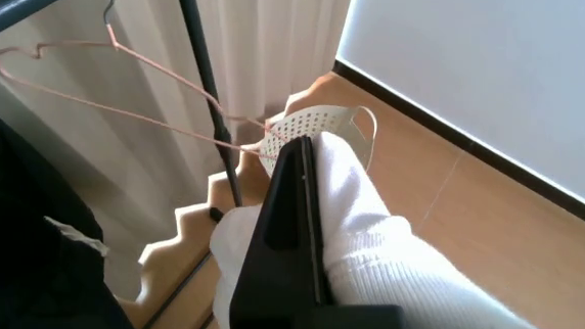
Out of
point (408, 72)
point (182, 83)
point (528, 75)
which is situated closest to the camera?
point (182, 83)

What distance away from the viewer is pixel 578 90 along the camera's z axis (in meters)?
1.12

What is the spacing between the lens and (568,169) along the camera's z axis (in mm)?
1331

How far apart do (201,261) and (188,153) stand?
18.16 inches

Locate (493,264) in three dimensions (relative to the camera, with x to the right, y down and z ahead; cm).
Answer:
(80.8, 40.2, 135.0)

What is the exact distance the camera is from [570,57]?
1070mm

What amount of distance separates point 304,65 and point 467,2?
653 mm

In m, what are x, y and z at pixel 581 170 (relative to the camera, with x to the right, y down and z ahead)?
(1.118, 0.022, 1.298)

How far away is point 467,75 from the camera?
4.334 feet

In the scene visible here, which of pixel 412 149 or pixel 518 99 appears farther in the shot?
pixel 412 149

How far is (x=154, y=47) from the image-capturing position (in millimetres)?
764

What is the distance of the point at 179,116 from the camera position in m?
0.97

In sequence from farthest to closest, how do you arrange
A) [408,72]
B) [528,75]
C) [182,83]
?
[408,72], [528,75], [182,83]

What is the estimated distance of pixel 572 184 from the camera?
1364 millimetres

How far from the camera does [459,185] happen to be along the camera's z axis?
1523 mm

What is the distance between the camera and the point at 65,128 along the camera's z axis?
24.26 inches

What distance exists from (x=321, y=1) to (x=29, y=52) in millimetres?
994

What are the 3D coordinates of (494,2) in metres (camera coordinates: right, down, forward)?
(0.662, -0.533, 1.093)

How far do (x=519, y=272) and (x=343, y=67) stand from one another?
120.1cm

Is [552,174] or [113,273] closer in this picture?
[113,273]

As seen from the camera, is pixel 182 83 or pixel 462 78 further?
pixel 462 78

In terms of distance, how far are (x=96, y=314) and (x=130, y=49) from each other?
1.527ft

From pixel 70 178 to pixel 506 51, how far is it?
4.538 feet
